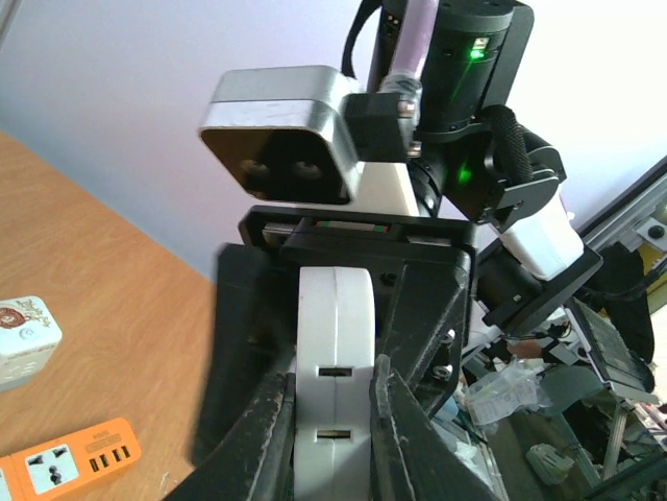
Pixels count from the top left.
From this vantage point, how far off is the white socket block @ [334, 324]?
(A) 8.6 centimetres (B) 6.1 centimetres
A
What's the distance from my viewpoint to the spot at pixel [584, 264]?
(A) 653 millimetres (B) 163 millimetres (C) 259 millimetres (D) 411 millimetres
D
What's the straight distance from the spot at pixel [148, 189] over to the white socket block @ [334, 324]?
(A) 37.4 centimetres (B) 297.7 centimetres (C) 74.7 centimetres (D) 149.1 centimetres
C
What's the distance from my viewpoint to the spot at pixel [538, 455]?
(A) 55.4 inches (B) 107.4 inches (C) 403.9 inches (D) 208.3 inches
B
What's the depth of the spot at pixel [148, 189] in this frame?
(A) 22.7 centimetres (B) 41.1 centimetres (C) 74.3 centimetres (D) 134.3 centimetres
C
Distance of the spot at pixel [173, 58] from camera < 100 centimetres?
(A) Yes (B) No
A
